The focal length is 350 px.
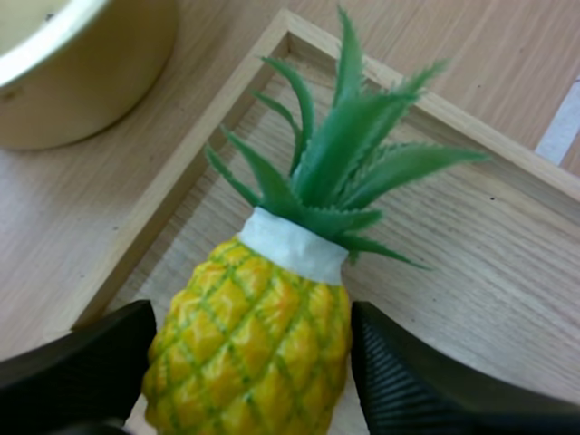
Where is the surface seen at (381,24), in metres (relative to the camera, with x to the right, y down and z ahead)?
(0.043, -0.096, 0.169)

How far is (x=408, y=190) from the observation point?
14.7 centimetres

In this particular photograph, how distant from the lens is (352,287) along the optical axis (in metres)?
0.14

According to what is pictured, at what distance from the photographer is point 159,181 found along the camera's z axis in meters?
0.14

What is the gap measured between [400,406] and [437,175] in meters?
0.10

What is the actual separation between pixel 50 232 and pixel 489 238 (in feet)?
0.63

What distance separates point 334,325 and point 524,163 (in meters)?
0.10

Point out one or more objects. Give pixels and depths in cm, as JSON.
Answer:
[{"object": "pot", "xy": [72, 62], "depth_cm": 11.1}, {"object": "tray", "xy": [507, 273], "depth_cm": 14.0}, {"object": "pineapple", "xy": [249, 334], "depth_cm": 8.0}]

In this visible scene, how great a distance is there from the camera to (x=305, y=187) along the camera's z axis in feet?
0.30

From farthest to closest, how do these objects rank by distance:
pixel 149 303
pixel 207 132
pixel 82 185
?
1. pixel 82 185
2. pixel 207 132
3. pixel 149 303

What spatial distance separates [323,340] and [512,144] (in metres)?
0.11

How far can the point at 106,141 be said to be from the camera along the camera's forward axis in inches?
6.54

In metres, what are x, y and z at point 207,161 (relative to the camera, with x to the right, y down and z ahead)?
(-0.036, -0.025, 0.150)

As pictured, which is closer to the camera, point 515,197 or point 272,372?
point 272,372

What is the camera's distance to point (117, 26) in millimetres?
117

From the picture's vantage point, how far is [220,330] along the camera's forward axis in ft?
0.27

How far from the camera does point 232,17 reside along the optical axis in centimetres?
17.3

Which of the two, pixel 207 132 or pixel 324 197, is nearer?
pixel 324 197
